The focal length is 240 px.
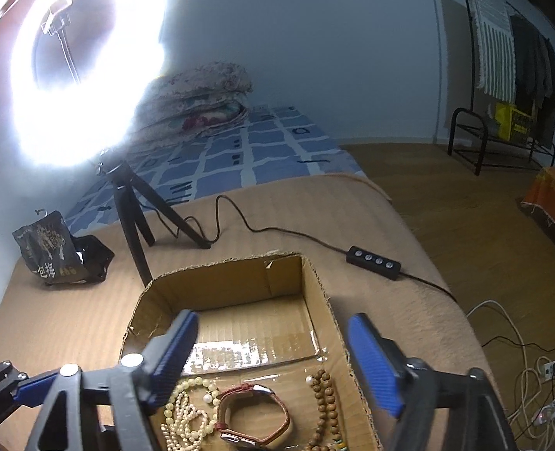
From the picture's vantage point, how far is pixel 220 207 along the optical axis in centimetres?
43.6

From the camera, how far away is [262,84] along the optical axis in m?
1.27

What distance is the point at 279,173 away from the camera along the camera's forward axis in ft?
1.77

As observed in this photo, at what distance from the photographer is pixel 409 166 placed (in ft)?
4.06

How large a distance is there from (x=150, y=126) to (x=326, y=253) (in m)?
0.96

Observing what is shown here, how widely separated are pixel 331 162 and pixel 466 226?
722 millimetres

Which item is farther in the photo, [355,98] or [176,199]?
[355,98]

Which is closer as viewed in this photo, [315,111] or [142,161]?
[142,161]

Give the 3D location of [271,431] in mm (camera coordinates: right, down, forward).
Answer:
(-3, 166, 140)

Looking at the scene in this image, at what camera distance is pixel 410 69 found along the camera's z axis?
1.22 m

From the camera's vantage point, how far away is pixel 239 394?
158 millimetres

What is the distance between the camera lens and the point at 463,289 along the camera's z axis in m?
0.57

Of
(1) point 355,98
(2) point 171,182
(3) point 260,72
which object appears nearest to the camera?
(2) point 171,182

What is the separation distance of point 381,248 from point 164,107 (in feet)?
3.22

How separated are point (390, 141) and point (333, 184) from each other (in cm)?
144.5

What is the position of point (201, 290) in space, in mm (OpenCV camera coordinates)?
(-79, 67, 233)

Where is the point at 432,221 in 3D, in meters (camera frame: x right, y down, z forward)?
(0.643, -0.033, 0.846)

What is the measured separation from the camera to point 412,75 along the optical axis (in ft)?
4.09

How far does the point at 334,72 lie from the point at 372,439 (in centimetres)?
162.8

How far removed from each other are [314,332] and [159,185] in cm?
59.9

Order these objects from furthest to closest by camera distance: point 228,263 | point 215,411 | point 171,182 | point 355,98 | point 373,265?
point 355,98
point 171,182
point 373,265
point 228,263
point 215,411

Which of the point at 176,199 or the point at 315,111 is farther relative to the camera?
the point at 315,111

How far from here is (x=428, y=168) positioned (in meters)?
1.21
